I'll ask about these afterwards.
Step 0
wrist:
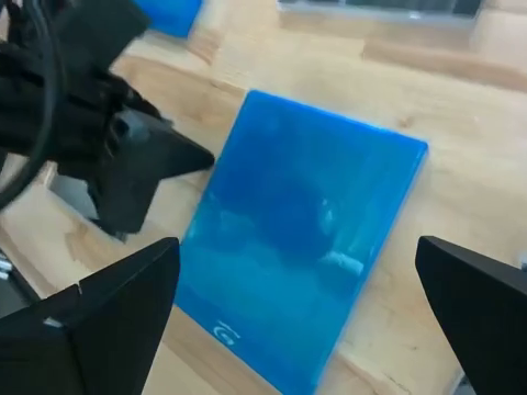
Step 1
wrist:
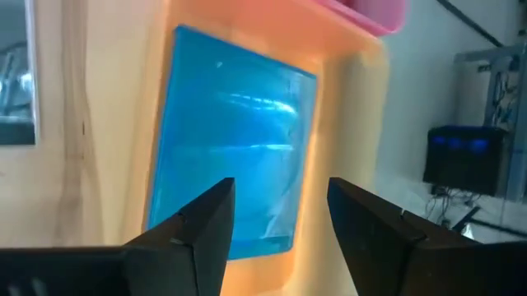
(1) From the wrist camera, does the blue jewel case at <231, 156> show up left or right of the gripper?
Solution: left
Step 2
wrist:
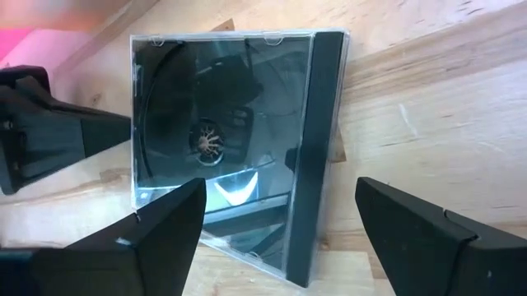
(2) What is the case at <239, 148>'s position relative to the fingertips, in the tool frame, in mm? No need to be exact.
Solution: 23 to the left; 2 up; 44 forward
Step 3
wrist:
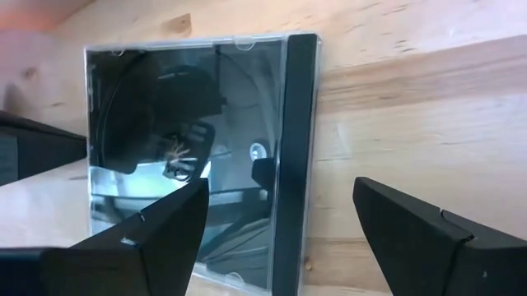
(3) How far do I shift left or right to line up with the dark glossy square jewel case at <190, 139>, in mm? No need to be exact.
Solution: 50 to the left
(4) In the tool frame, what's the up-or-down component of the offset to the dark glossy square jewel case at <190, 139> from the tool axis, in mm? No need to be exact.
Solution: 7 up
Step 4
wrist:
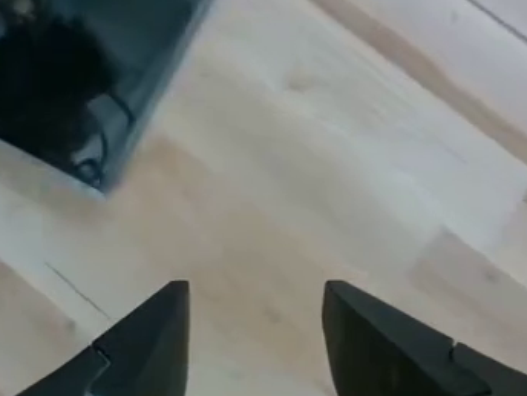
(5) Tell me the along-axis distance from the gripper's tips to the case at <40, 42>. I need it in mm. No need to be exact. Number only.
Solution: 145
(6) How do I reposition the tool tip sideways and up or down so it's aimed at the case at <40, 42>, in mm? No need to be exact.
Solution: 93 to the left; 52 up
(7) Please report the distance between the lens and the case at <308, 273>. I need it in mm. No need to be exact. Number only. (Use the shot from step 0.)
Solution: 226
